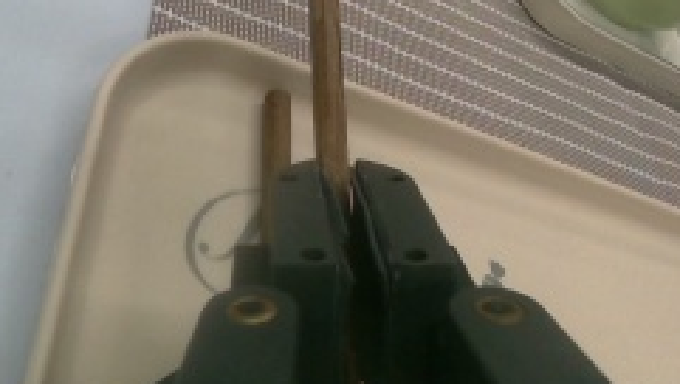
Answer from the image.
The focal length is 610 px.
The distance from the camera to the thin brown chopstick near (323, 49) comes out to 11.9 cm.
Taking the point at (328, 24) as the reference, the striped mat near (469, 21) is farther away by 14.1 cm.
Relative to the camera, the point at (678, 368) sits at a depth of 22.5 cm.
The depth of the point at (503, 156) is 21.2 cm.
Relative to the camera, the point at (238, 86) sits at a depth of 16.9 cm.
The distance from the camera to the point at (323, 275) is 7.6 cm.
